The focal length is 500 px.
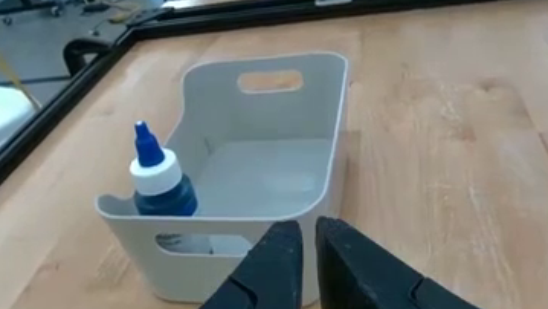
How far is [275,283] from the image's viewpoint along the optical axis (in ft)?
0.243

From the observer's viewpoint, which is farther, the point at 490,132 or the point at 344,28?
the point at 344,28

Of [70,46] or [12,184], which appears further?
[70,46]

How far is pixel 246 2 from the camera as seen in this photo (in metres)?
0.801

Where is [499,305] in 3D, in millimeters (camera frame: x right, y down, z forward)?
(129, 86, 287)

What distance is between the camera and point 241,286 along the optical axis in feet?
0.239

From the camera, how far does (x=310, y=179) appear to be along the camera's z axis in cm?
41.2

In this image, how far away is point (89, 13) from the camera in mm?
3747

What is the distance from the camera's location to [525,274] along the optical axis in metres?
0.302

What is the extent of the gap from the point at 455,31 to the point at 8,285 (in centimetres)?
54.4

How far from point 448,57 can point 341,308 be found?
1.690ft

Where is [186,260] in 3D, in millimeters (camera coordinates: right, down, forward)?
(-51, 62, 290)

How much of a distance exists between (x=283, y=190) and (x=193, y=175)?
0.082m

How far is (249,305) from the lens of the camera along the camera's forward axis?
6.7 cm

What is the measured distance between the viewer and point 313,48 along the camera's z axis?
25.18 inches

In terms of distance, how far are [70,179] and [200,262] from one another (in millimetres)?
252

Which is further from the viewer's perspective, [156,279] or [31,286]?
[31,286]

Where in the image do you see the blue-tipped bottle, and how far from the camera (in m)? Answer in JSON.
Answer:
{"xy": [156, 182], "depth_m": 0.274}
